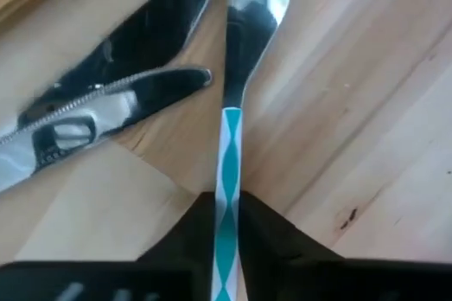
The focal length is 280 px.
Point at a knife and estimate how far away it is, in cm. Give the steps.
Pixel: (112, 107)
Endpoints: (44, 116), (65, 157)
Span in the image = √((65 − 44)² + (157 − 116)²) = 46 px
Physical span ≈ 1.6 cm
Depth = focal length × physical span ÷ span in the image = 280 × 1.6 ÷ 46 = 9.7 cm
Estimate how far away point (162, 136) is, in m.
0.10
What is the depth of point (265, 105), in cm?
9.9
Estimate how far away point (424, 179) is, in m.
0.11
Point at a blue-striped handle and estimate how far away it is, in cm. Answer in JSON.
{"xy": [228, 178], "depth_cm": 10.2}
